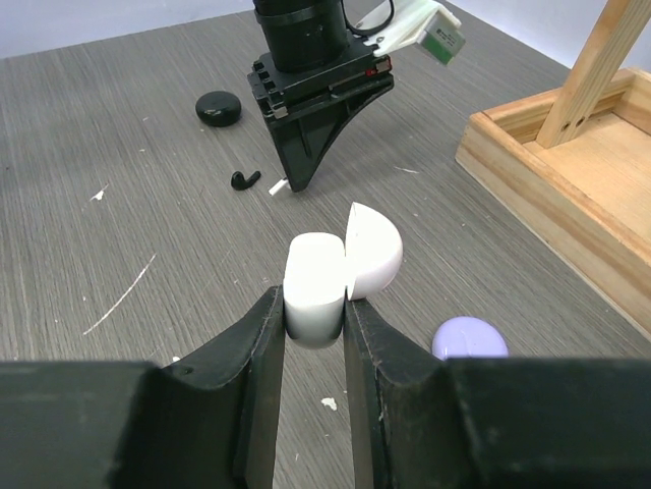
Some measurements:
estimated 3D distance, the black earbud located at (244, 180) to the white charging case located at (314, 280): 262 millimeters
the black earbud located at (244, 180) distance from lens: 371 millimeters
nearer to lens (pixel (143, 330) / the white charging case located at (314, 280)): the white charging case located at (314, 280)
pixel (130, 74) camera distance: 497 millimeters
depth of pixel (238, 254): 326 millimeters
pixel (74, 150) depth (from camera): 403 millimeters
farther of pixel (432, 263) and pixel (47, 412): pixel (432, 263)
